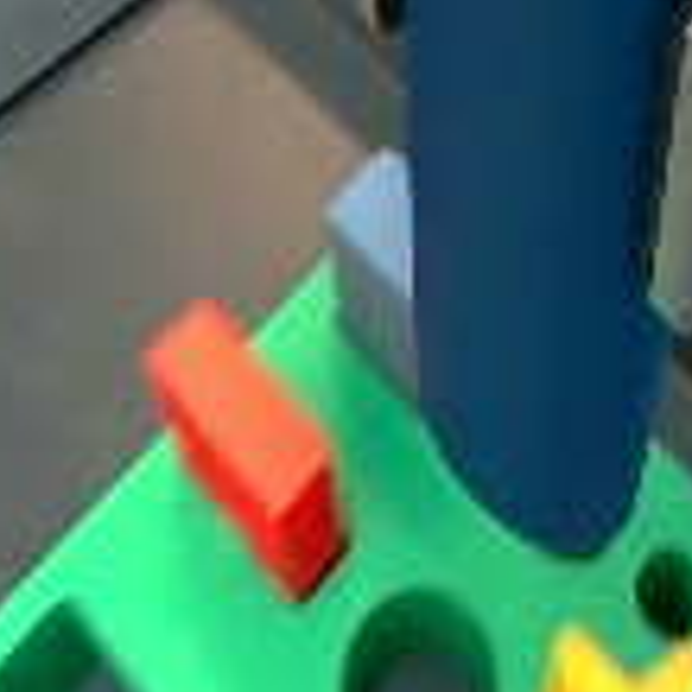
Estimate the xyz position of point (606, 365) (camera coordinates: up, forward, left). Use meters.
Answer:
(-0.002, 0.155, -0.042)

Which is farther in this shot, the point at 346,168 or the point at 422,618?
the point at 346,168

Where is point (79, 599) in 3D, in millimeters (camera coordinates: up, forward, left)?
(-64, 355, 88)

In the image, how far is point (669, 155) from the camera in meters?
0.123

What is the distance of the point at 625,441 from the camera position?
0.561ft

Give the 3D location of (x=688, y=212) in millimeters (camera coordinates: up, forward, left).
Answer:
(13, 122, -44)

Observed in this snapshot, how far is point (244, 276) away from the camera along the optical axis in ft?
1.523

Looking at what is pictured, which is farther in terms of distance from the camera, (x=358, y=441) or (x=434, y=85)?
(x=358, y=441)

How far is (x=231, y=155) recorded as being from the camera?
49.3 cm

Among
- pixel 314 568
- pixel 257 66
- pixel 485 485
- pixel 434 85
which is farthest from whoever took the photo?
pixel 257 66

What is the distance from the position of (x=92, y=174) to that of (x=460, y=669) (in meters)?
0.253

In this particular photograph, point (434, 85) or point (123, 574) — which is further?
point (123, 574)

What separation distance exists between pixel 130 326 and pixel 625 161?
35.4cm

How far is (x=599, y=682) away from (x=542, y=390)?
9.0 centimetres

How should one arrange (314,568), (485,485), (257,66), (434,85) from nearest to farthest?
(434,85), (485,485), (314,568), (257,66)

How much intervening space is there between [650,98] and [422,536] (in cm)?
24.3

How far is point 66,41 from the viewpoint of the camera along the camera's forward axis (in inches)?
20.49

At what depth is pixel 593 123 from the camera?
0.125 metres

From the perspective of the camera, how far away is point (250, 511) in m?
0.326

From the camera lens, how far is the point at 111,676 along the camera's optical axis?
392 millimetres

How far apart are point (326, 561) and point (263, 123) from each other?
206mm

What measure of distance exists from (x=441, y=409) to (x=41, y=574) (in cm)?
22.2

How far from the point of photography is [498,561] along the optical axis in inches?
13.62
